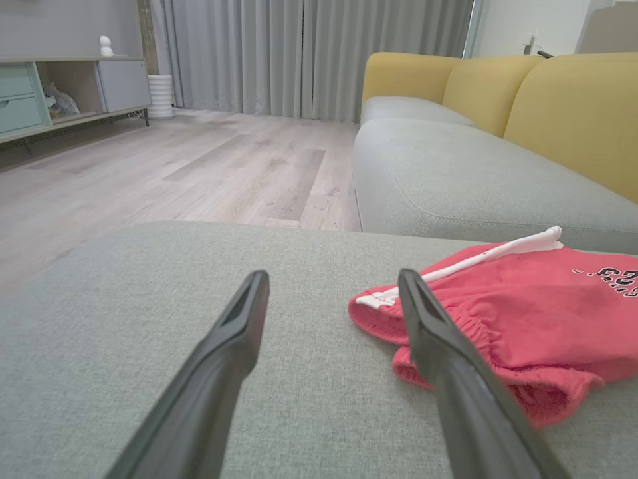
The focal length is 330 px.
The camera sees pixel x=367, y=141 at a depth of 119.5 centimeters.
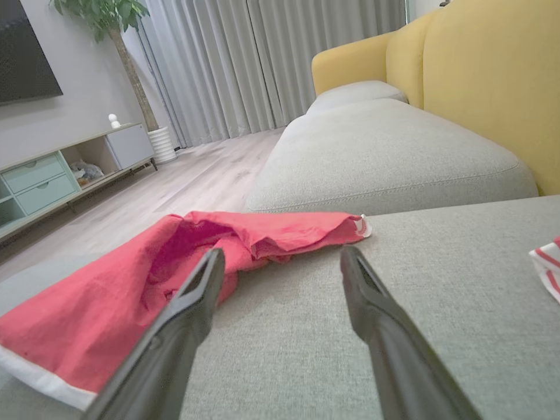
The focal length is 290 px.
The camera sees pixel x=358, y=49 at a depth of 241.1 centimeters.
